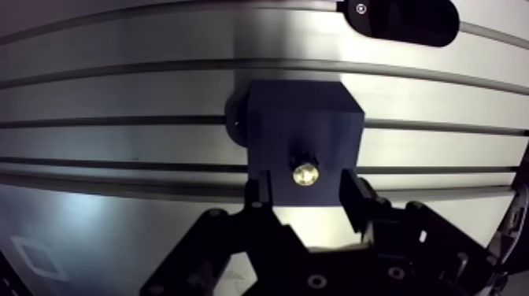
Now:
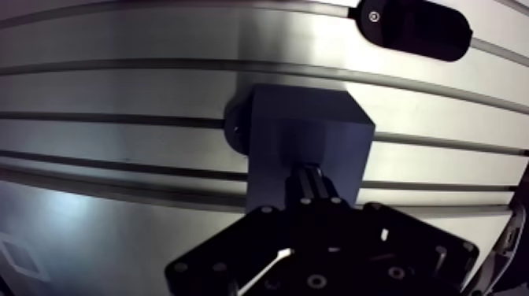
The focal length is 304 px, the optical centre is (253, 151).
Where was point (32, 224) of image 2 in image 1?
[48, 226]
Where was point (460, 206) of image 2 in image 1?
[461, 188]
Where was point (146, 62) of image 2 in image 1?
[148, 66]
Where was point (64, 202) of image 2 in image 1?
[79, 203]
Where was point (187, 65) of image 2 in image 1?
[187, 66]
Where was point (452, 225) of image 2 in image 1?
[453, 207]
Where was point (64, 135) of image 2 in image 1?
[74, 139]
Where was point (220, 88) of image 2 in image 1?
[219, 86]
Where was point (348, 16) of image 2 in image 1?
[336, 9]
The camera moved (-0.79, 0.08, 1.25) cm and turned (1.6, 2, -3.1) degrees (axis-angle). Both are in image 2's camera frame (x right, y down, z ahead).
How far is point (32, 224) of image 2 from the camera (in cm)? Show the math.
In image 1: (48, 226)
Lens distortion: too large to triangulate
Depth by eye ≈ 30.7 cm
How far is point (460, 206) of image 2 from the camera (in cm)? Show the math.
In image 1: (461, 188)
Lens distortion: too large to triangulate
Depth by eye ≈ 28.2 cm
